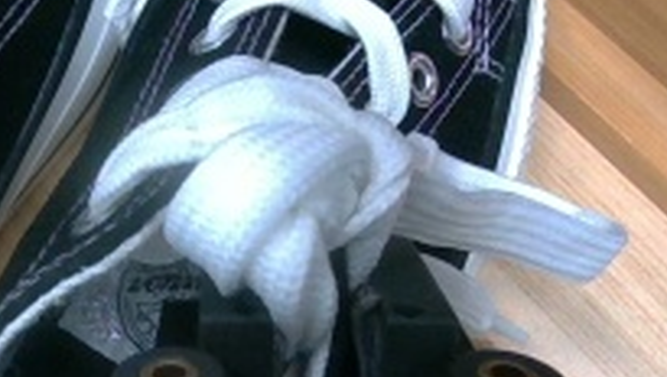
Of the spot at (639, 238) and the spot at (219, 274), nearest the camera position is the spot at (219, 274).
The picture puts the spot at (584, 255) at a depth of 0.128 m.
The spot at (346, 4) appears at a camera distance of 0.135 m.
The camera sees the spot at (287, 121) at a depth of 0.088 m.
